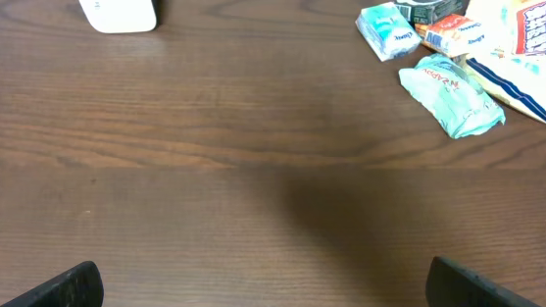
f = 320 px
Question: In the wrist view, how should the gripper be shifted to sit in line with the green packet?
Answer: Right 20.2 centimeters and up 1.7 centimeters.

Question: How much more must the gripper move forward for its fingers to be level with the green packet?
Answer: 30.5 centimeters.

